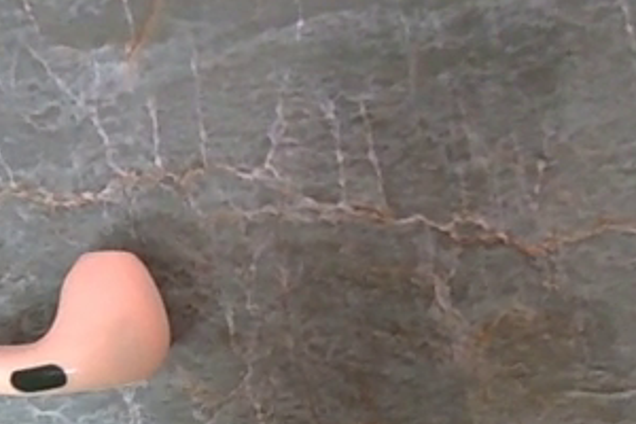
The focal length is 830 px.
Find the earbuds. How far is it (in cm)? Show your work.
Location: (66, 336)
Edge pixels: (2, 395), (157, 288)
Span in pixels = sqrt((157 - 2)^2 + (395 - 288)^2) = 188 px
True span: about 2.3 cm
Depth = focal length * true span / span in pixels = 830 * 2.3 / 188 = 10.2 cm
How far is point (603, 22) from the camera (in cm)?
9.2
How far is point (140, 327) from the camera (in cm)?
9.8
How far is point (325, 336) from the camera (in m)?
0.10
